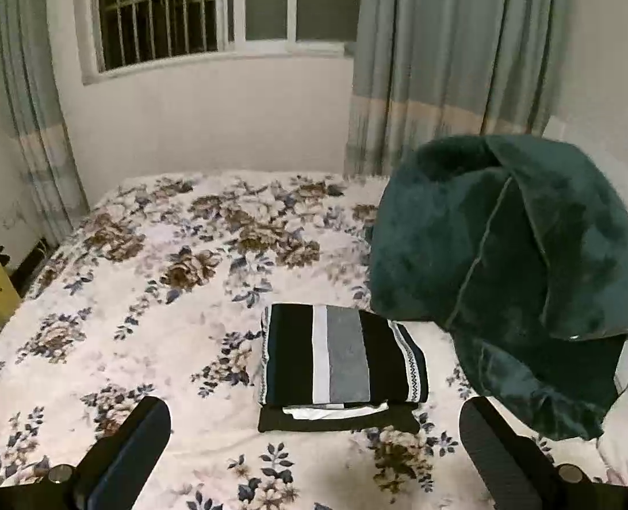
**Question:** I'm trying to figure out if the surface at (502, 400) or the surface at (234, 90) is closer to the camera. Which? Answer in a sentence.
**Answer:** In the depth comparison of the surface at (502, 400) and the surface at (234, 90), the closer one is the surface at (502, 400).

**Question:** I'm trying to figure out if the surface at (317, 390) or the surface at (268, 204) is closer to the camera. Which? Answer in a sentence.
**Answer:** In the depth comparison of the surface at (317, 390) and the surface at (268, 204), the closer one is the surface at (317, 390).

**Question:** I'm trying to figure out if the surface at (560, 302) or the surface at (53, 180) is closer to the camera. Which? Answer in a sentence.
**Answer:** In the depth comparison of the surface at (560, 302) and the surface at (53, 180), the closer one is the surface at (560, 302).

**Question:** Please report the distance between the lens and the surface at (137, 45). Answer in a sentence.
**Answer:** Relative to the camera, the surface at (137, 45) sits at a depth of 1.51 metres.

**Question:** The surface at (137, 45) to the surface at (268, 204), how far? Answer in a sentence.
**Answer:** A straight line from the surface at (137, 45) to the surface at (268, 204) would be 1.28 metres long.

